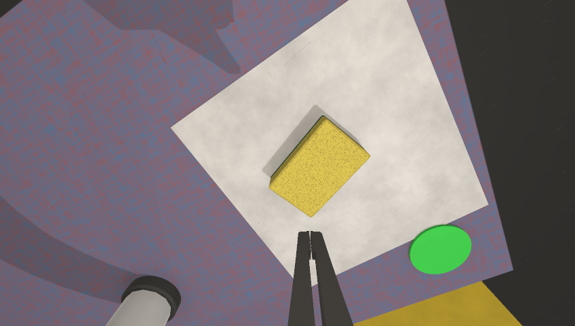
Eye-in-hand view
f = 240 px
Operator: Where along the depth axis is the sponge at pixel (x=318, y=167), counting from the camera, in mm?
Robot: That's 288mm.
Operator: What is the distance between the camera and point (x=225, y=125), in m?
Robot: Roughly 0.305m from the viewpoint.
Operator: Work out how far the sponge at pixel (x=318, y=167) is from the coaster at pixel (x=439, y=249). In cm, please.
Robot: The distance is about 24.2cm.
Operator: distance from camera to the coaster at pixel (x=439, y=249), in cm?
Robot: 36.3cm from the camera.
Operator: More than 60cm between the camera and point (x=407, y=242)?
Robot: No
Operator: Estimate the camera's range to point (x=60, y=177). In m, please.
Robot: About 0.335m from the camera.
